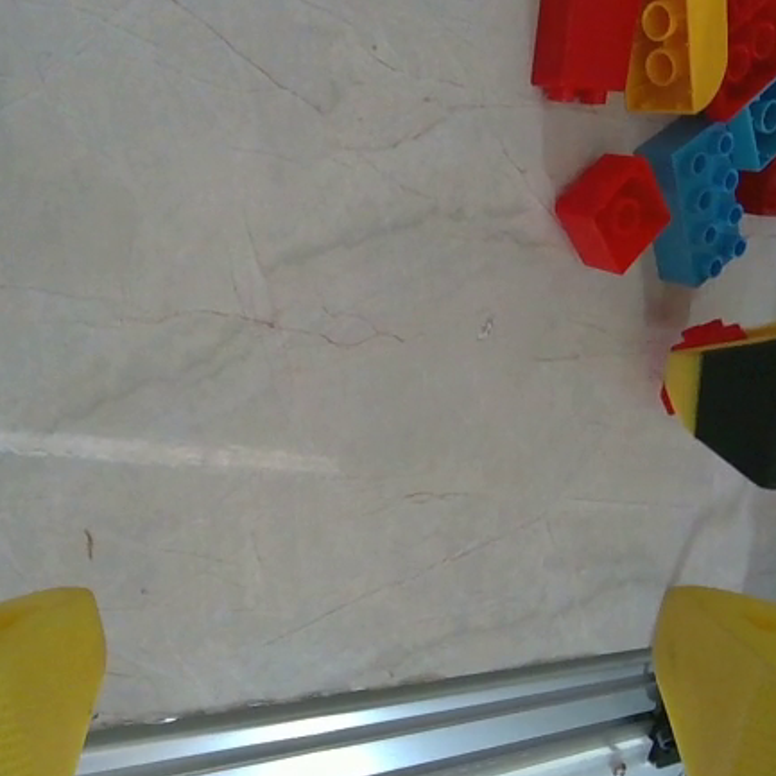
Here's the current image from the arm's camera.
In the left-right direction, the red lego at (x=588, y=4) is displaced from the claw by 7.1 cm right.
Measured from the fingertips in the gripper frame, the blue lego at (x=767, y=122) lies 16.4 cm right, 3.3 cm up and 23.5 cm forward.
Along where the gripper points, the separation between its tips and the yellow lego at (x=676, y=76) is 20.0 cm.
The end effector points straight at the yellow lego at (x=676, y=76) after shifting 10.8 cm right and 5.3 cm up.
